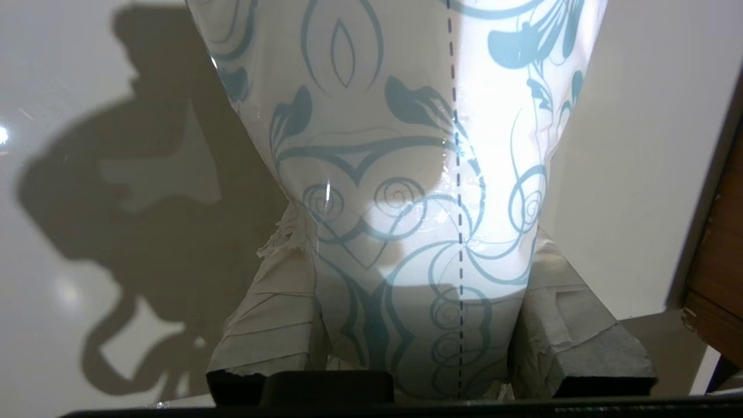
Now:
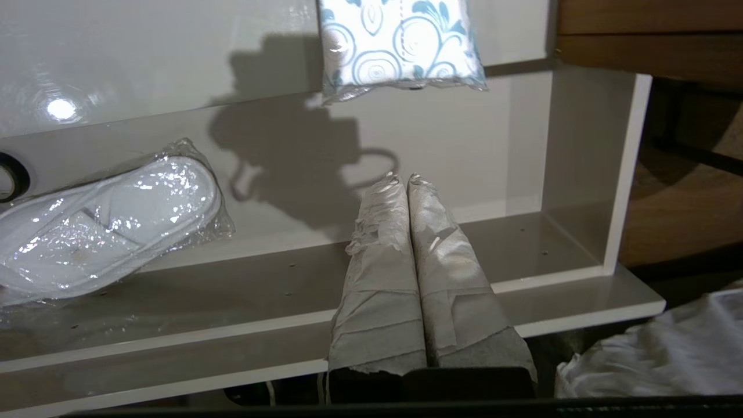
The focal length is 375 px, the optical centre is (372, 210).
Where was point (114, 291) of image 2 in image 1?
out of view
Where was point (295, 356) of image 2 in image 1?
out of view
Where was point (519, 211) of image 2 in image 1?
hidden
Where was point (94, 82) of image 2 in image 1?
out of view
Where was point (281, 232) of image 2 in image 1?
hidden
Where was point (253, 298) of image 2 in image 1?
out of view
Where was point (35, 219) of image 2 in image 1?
out of view
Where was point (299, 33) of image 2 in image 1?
hidden
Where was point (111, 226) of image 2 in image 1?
out of view
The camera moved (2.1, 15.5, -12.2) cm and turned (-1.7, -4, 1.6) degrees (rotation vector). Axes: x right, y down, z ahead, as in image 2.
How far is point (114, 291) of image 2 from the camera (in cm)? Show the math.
Match in image 1: out of view, so can't triangulate
Estimated depth: about 51.8 cm
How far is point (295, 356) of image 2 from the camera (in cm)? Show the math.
Match in image 1: out of view, so can't triangulate
Estimated depth: about 39.6 cm
